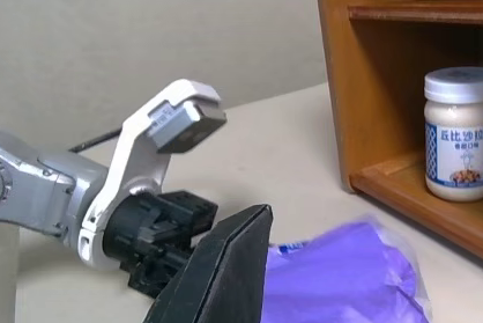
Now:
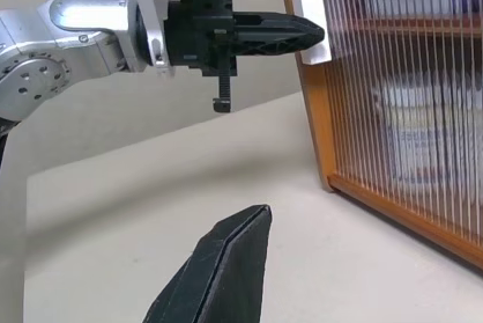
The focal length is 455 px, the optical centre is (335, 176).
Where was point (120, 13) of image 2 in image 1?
moved
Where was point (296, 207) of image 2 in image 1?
[315, 207]
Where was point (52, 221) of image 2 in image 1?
hidden
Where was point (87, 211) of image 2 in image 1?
hidden
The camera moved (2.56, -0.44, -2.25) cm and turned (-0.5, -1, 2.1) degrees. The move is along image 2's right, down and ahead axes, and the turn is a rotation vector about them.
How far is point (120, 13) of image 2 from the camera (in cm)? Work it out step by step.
In image 1: it moved, so can't triangulate
Depth ≈ 31.0 cm
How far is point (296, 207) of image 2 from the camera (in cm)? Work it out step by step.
In image 1: (315, 207)
Lens distortion: small
Corrected for the turn = (315, 207) rotated by (0.5, 1, -2.1) degrees = (324, 204)
Disparity in x = 324 - 296 = 28 px
Pixels from centre = 324 - 335 = -11 px
Depth = (focal length × move right - pixels from centre × move ahead) / disparity = (455 × 2.56 - (-11) × (-2.25)) / 28 = (1164.8 - 24.75) / 28 = 1140.05 / 28 = 40.7 cm
